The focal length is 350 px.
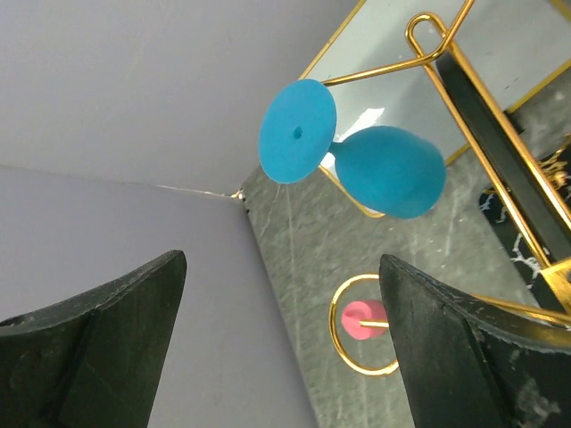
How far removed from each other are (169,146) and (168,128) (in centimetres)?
4.0

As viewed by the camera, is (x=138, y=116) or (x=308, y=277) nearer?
(x=138, y=116)

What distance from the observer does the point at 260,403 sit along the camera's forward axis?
1.802 ft

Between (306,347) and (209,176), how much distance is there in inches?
14.66

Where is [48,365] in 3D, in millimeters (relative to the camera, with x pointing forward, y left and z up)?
(66, 45, -28)

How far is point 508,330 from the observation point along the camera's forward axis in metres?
0.072

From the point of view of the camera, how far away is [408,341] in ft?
0.379

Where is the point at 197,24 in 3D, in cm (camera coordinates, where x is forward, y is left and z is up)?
(43.5, 10.9, 24.1)

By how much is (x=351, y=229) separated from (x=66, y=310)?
493mm

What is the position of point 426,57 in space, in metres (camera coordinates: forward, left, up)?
(0.193, -0.079, 0.088)

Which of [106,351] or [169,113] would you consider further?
[169,113]

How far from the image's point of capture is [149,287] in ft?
0.370

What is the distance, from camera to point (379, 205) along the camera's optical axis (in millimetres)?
313

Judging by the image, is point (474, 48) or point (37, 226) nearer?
point (474, 48)

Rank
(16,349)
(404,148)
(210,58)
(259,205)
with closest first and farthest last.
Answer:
(16,349) → (404,148) → (210,58) → (259,205)

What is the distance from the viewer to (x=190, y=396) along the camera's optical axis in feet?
1.601

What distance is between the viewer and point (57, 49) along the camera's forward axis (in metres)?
0.401

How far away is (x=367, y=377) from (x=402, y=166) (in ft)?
1.136

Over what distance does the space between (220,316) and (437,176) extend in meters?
0.421

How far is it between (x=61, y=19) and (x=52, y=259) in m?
0.299

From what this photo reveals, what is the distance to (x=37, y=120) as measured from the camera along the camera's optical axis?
464mm

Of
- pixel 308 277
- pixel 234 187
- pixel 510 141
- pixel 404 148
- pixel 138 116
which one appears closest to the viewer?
pixel 510 141

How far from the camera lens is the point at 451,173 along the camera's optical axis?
0.447 metres
